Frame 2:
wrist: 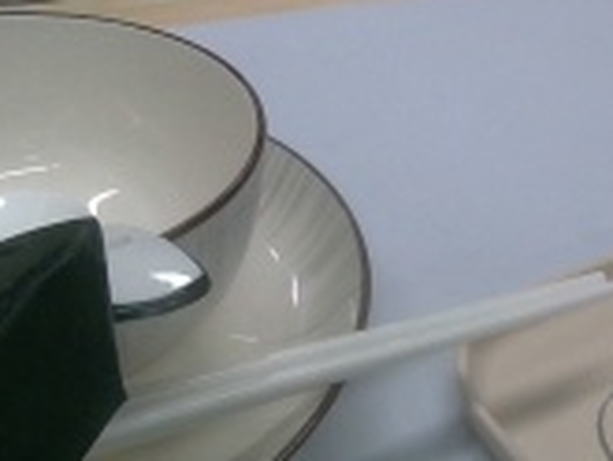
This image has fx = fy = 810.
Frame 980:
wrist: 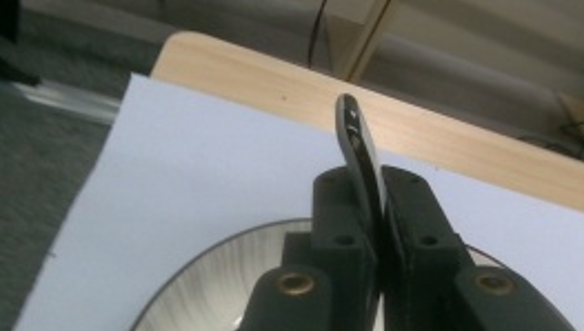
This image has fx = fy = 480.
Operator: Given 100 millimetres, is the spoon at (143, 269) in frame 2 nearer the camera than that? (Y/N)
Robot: N
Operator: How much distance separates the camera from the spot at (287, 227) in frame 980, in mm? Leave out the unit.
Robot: 207
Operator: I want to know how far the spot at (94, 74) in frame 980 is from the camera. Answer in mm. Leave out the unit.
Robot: 1272
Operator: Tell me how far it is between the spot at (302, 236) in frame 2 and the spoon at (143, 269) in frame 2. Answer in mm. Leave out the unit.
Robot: 92
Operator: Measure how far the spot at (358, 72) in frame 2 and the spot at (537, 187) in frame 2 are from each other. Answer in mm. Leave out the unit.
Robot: 109
